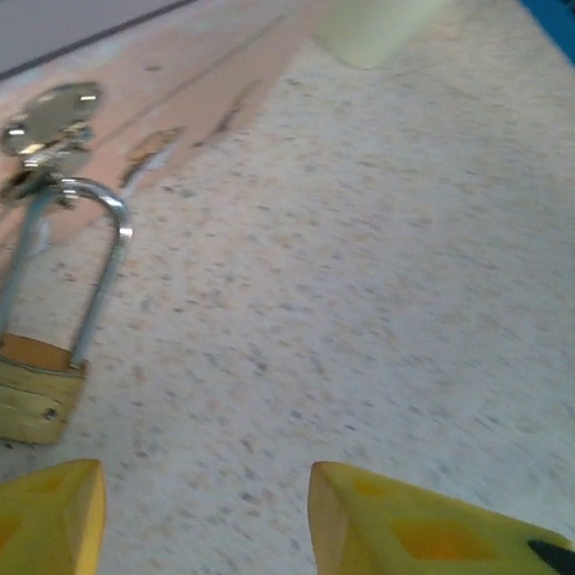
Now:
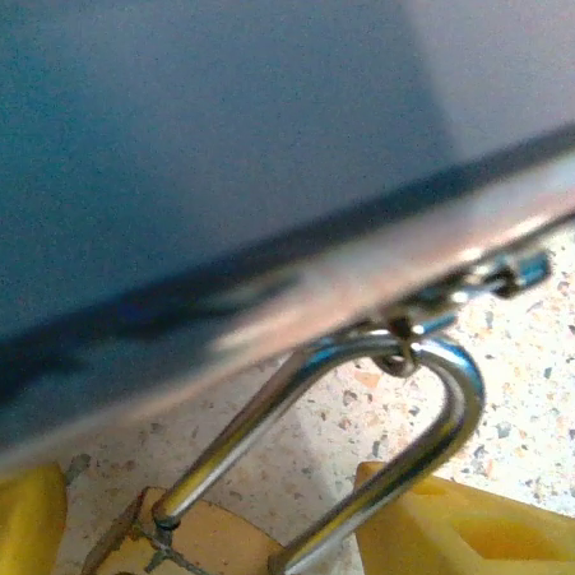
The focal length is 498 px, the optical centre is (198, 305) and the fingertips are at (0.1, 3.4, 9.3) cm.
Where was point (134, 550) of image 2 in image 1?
out of view
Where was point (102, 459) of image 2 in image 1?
out of view
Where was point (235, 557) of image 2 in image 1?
[42, 358]
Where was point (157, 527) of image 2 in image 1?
out of view
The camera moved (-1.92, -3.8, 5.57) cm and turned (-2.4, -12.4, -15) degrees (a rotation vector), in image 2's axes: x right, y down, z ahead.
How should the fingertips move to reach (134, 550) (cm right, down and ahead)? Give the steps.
Match in image 1: out of view, so can't triangulate
Depth by eye ≈ 7.6 cm
Right of the camera = (x - centre x) · depth / focal length = (134 - 198) · 7.6 / 498 = -1.0 cm
Down from the camera = (y - centre y) · depth / focal length = (550 - 305) · 7.6 / 498 = 3.7 cm
Offset = (right, down, depth) - fingertips = (-1.0, 3.7, 7.6) - (0.1, 3.4, 9.3) = (-1.1, 0.3, -1.7) cm
Between the fingers? yes
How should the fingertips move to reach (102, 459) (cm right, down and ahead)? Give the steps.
Match in image 1: out of view, so can't triangulate
Depth by eye ≈ 9.7 cm
Right of the camera = (x - centre x) · depth / focal length = (102 - 198) · 9.7 / 498 = -1.9 cm
Down from the camera = (y - centre y) · depth / focal length = (459 - 305) · 9.7 / 498 = 3.0 cm
Offset = (right, down, depth) - fingertips = (-1.9, 3.0, 9.7) - (0.1, 3.4, 9.3) = (-2.0, -0.4, 0.4) cm
Between the fingers? maybe
